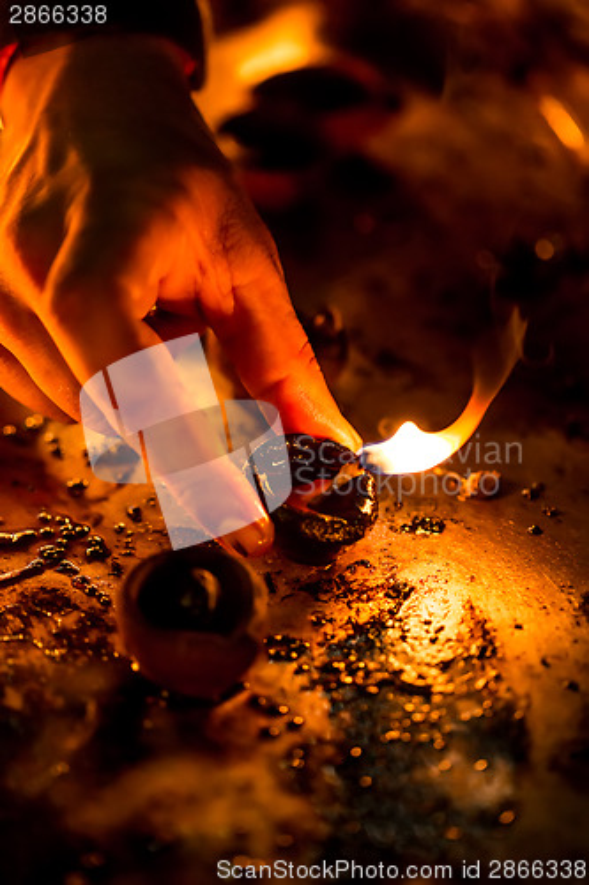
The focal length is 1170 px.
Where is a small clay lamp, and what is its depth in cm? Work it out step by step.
Pixel: (191, 620)
Edge pixels: (158, 554), (230, 687)
Apparent size = sqrt((230 - 158)^2 + (687 - 554)^2) = 151 px
Actual size: about 3.6 cm
Distance from the camera = focal length * actual size / apparent size = 1170 * 3.6 / 151 = 27.9 cm
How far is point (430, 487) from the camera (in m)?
0.366
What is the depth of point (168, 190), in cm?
33.2
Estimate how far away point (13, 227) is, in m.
0.329
